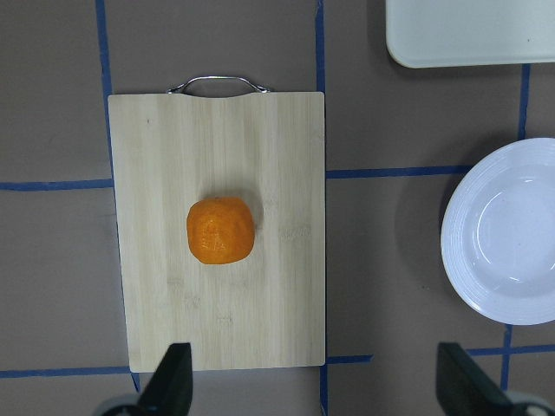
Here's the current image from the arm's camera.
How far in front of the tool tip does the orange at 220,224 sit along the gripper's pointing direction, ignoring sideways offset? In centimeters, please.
Around 24.3 cm forward.
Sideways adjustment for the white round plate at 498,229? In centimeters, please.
Close to 25.2 cm to the right.
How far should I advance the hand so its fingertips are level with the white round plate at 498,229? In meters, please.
Roughly 0.334 m ahead of the tips.
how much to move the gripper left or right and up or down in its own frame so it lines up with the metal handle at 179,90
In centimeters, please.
The sideways and vertical offset from the gripper's axis to the metal handle at 179,90 is 12.7 cm to the left and 15.8 cm up.
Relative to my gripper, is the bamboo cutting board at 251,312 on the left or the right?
It's left for the bamboo cutting board at 251,312.
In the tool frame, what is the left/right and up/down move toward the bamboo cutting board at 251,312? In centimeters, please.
Shift 4.9 cm to the left and 10.3 cm down.
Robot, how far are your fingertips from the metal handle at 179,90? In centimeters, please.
About 37.2 cm straight-line.
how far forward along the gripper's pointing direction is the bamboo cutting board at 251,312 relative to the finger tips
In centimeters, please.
Roughly 31.5 cm ahead of the tips.
